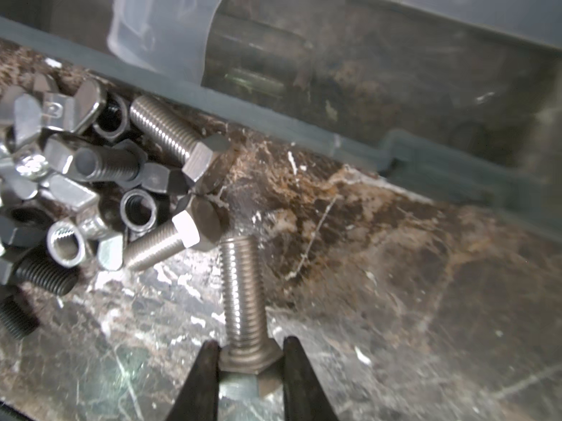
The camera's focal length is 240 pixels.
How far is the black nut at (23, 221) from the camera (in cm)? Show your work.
True size ≈ 2.3 cm
Edges: (22, 247), (24, 206)
Size in the image = √((24 - 22)² + (247 - 206)²) = 41 px
Distance from the camera = focal length × true size / size in the image = 240 × 2.3 / 41 = 13.5 cm
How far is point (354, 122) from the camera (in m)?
0.109
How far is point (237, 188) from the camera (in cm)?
12.4
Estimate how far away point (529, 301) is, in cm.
10.9
